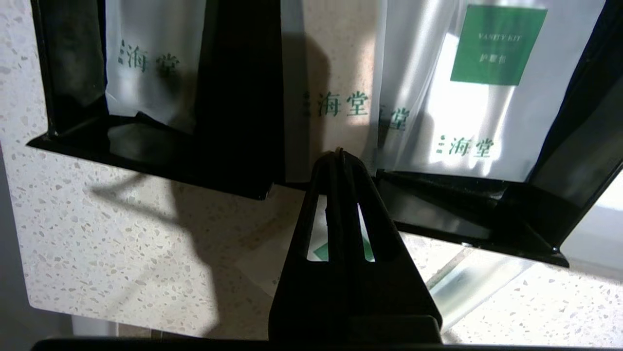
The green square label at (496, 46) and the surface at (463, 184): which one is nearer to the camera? green square label at (496, 46)
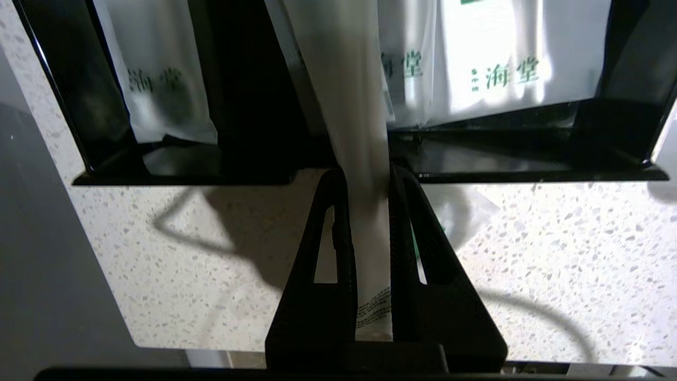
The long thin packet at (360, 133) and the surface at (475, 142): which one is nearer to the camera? long thin packet at (360, 133)
